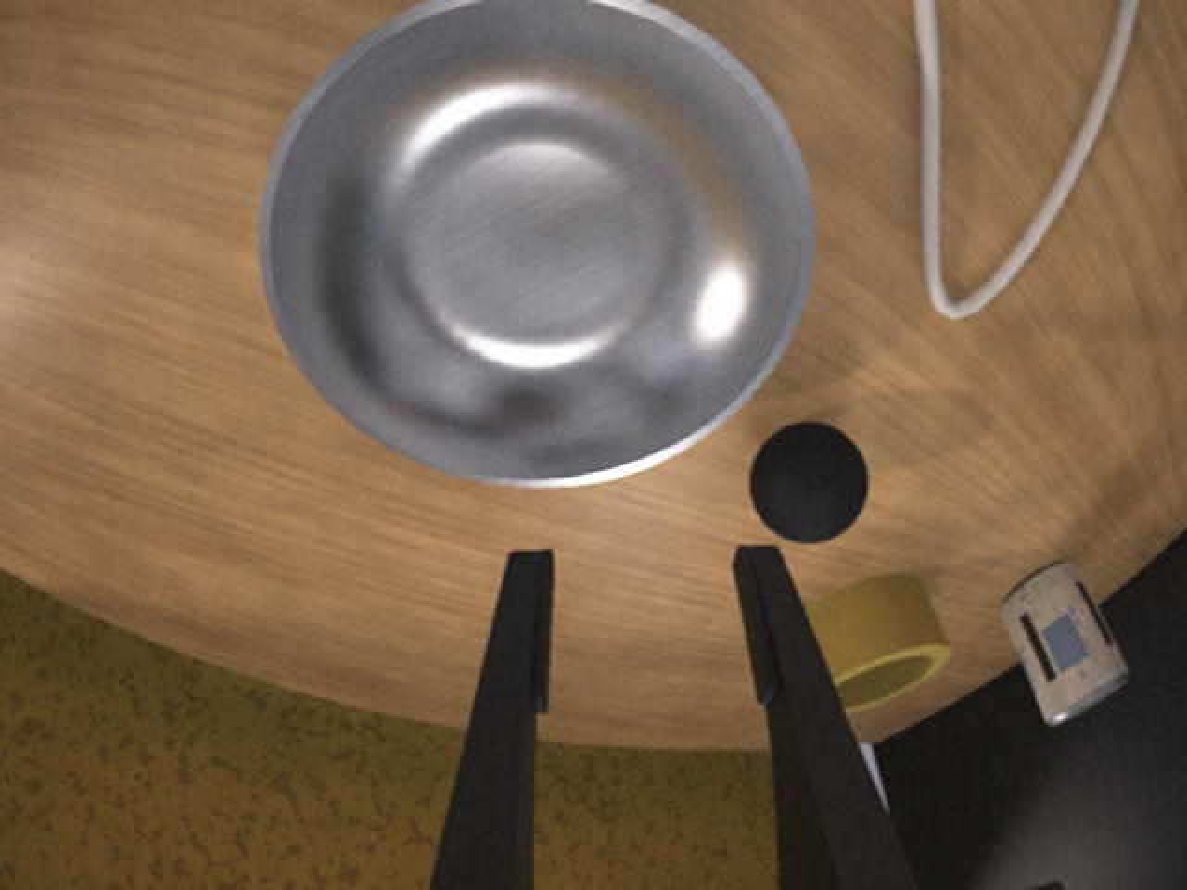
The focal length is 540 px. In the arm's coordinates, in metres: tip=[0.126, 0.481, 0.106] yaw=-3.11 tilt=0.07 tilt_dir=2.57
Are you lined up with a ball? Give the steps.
Ball: at (809, 483)
Spot straight below the gripper: (615, 360)
Offset right in the image ≈ 0.059 m
Offset up in the image ≈ -0.029 m
Image right, in the arm's axes = (cos(yaw), sin(yaw)) = (cos(-3.11), sin(-3.11)) = (-1.000, -0.032)
Image up, in the arm's axes = (-sin(yaw), cos(yaw)) = (0.032, -1.000)
Move = offset right · image right + offset up · image up = 0.059 · (-1.000, -0.032) + (-0.029) · (0.032, -1.000) = (-0.060, 0.027) m
Goal = tip + move = (0.126, 0.481) + (-0.060, 0.027) = (0.066, 0.508) m
Length of the move = √((-0.060)² + 0.027²) = 0.066 m
Lined up (within 0.02 m)? 0.066 ≥ 0.02, so no
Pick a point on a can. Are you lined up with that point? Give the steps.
Can: at (1061, 642)
Spot straight below the gripper: (615, 360)
Offset right in the image ≈ 0.317 m
Offset up in the image ≈ -0.191 m
Image right, in the arm's axes = (cos(yaw), sin(yaw)) = (cos(-3.11), sin(-3.11)) = (-1.000, -0.032)
Image up, in the arm's axes = (-sin(yaw), cos(yaw)) = (0.032, -1.000)
Move = offset right · image right + offset up · image up = 0.317 · (-1.000, -0.032) + (-0.191) · (0.032, -1.000) = (-0.323, 0.181) m
Goal = tip + move = (0.126, 0.481) + (-0.323, 0.181) = (-0.197, 0.662) m
Length of the move = √((-0.323)² + 0.181²) = 0.370 m
Lined up (within 0.02 m)? 0.370 ≥ 0.02, so no
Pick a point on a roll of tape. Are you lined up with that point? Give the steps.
Roll of tape: at (876, 636)
Spot straight below the gripper: (615, 360)
Offset right in the image ≈ 0.141 m
Offset up in the image ≈ -0.155 m
Image right, in the arm's axes = (cos(yaw), sin(yaw)) = (cos(-3.11), sin(-3.11)) = (-1.000, -0.032)
Image up, in the arm's axes = (-sin(yaw), cos(yaw)) = (0.032, -1.000)
Move = offset right · image right + offset up · image up = 0.141 · (-1.000, -0.032) + (-0.155) · (0.032, -1.000) = (-0.146, 0.150) m
Goal = tip + move = (0.126, 0.481) + (-0.146, 0.150) = (-0.020, 0.631) m
Length of the move = √((-0.146)² + 0.150²) = 0.209 m
Lined up (within 0.02 m)? 0.209 ≥ 0.02, so no
